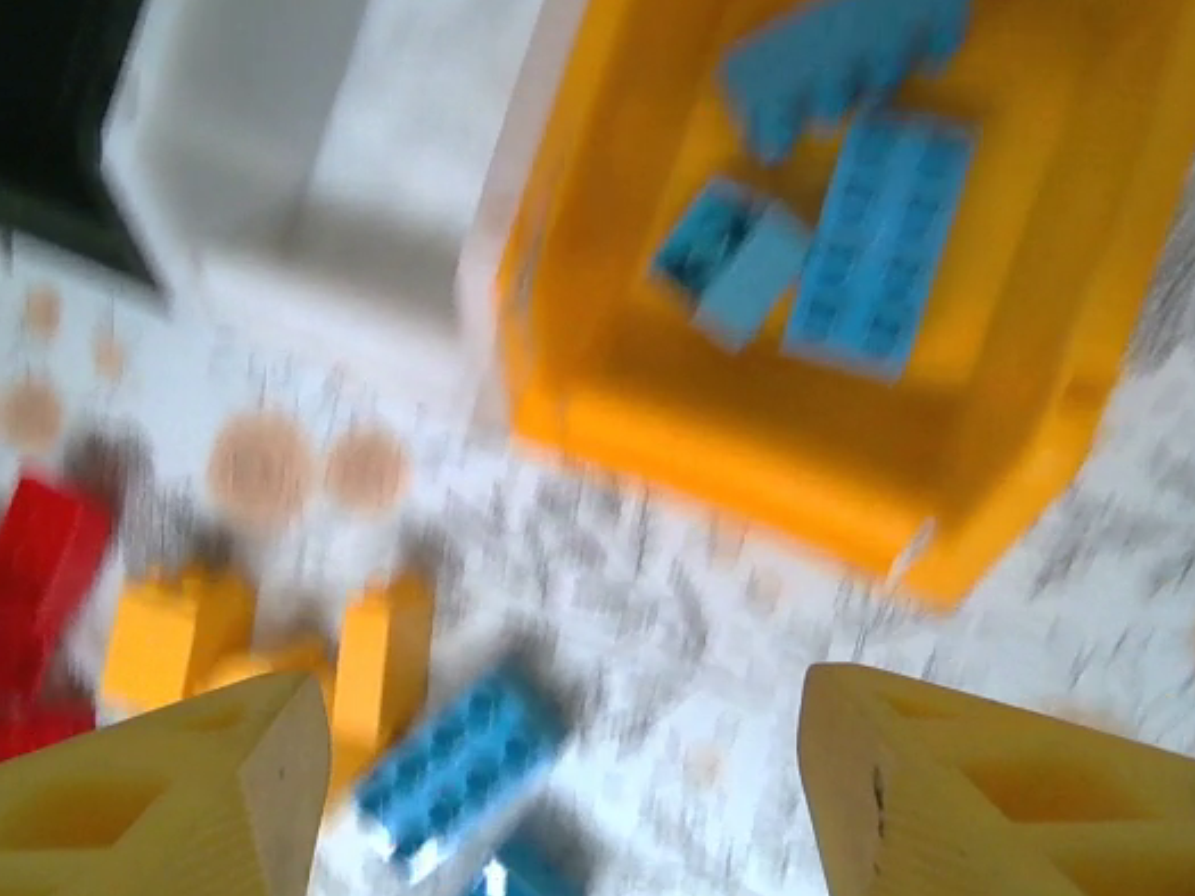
Input: After img = np.flipud(img), which side of the blue brick at <467, 758> is the blue lego at <902, 164> on, left or right?
[A] right [B] left
Output: [A]
Input: A horizontal line sweeps up the photo from the bottom edge. Which of the blue brick at <467, 758> or the blue lego at <902, 164> does it touch first?
[A] the blue lego [B] the blue brick
Output: [B]
Input: If the aim is to nudge the blue brick at <467, 758> so it ends up nearer the blue lego at <902, 164>, should the gripper contact the blue brick at <467, 758> on its right or left side from the camera's perspective?
[A] left [B] right
Output: [A]
